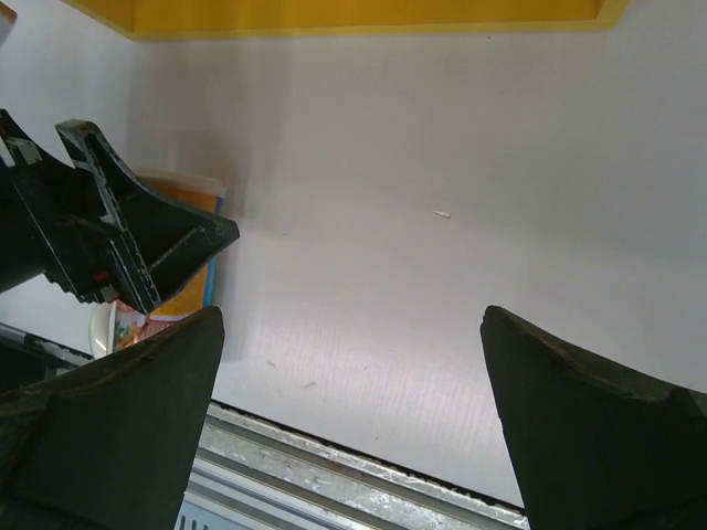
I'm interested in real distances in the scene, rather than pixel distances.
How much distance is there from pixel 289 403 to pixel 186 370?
222 mm

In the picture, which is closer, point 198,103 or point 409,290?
point 409,290

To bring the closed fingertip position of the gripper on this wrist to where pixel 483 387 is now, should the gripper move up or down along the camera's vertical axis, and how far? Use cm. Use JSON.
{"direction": "down", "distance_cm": 6.4}

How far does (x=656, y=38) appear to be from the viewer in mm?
244

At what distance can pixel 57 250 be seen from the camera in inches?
8.53

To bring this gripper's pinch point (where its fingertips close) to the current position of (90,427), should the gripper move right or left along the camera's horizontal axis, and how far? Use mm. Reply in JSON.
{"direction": "left", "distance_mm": 45}

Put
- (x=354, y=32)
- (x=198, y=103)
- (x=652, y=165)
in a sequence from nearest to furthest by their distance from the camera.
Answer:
(x=652, y=165)
(x=354, y=32)
(x=198, y=103)

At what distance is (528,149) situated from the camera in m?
0.267

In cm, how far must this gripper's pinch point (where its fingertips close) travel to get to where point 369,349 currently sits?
16.1

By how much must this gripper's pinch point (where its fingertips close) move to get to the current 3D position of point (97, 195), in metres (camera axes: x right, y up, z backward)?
(-0.125, 0.050, -0.060)

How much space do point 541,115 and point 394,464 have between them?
252 mm

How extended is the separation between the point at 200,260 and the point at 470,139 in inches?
7.38

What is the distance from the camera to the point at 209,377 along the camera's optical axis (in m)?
0.133

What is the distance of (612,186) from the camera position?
255mm

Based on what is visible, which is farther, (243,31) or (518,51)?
(243,31)

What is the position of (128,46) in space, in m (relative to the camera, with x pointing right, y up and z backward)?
(-0.185, 0.177, -0.346)

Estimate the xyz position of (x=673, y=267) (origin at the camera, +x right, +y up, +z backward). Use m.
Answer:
(0.184, -0.002, -0.248)

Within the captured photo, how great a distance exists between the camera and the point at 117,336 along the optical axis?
0.282 meters

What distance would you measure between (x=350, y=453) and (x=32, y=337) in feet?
1.033

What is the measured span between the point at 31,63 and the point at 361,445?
0.428 m

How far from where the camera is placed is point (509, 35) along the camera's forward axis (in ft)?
0.871

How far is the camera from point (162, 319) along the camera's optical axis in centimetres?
28.0

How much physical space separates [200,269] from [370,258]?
0.367ft

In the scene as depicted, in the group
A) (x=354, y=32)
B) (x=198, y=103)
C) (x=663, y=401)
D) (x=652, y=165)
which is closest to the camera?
(x=663, y=401)

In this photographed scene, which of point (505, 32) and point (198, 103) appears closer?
point (505, 32)

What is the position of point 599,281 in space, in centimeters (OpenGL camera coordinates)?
(14.7, -1.0, -26.0)

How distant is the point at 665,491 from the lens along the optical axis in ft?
0.208
